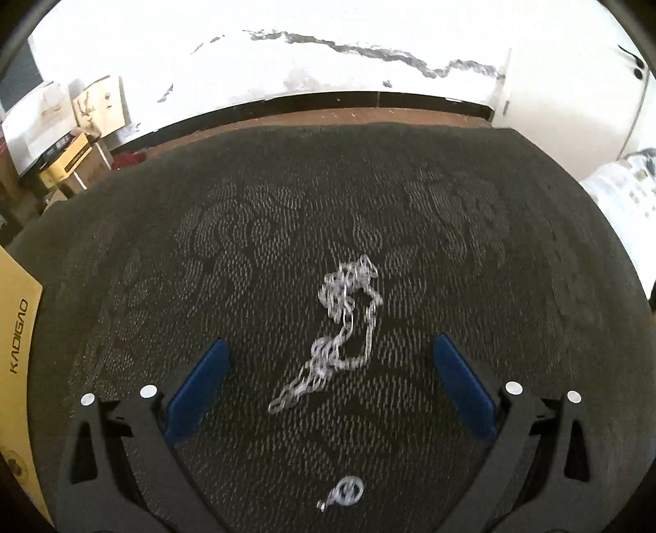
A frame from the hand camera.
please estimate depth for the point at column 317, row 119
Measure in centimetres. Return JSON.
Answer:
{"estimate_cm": 114.3}
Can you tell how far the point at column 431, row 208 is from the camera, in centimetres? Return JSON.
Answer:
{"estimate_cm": 16.1}
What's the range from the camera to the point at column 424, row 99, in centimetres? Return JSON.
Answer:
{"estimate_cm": 118.6}
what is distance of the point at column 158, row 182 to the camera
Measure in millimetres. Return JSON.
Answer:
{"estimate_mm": 192}
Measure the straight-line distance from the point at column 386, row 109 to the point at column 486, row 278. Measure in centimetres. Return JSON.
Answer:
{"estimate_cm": 144.2}
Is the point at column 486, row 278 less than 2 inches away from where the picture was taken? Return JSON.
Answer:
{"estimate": false}
